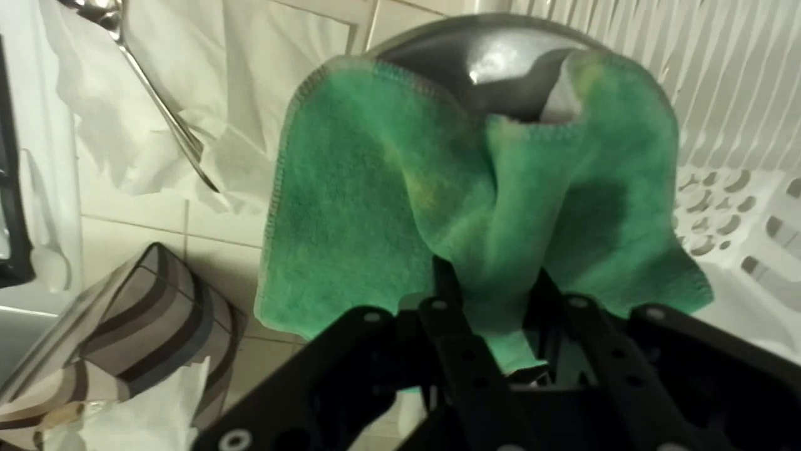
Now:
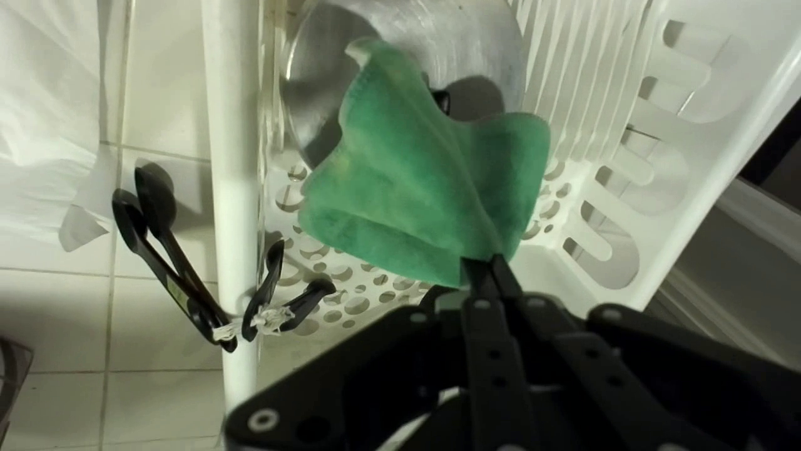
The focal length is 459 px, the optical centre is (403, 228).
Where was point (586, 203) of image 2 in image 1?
[773, 218]
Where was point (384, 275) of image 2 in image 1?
hidden
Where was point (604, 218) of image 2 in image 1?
[796, 234]
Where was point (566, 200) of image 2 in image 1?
[749, 214]
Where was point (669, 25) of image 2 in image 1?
out of view
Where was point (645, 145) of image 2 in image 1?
out of view
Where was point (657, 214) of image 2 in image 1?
out of view
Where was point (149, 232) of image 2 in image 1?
hidden
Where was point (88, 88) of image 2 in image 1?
hidden
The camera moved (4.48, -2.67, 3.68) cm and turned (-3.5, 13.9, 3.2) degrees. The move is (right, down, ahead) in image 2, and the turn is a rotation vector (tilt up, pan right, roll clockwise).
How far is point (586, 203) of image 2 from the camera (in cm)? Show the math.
Match in image 1: (773, 218)
Lens distortion: small
With the camera's turn undone = (773, 218) rotated by (3.5, -13.9, -3.2) degrees = (616, 178)
Disparity in x = 616 - 586 = 30 px
Pixels from centre = 616 - 403 = 213 px
Depth = (focal length * move right - pixels from centre * move ahead) / disparity = (459 * 4.48 - 213 * 3.68) / 30 = (2056.32 - 783.84) / 30 = 1272.48 / 30 = 42.4 cm
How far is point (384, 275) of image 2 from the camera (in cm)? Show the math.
Match in image 1: hidden, so can't triangulate
Estimated depth ~ 43.2 cm
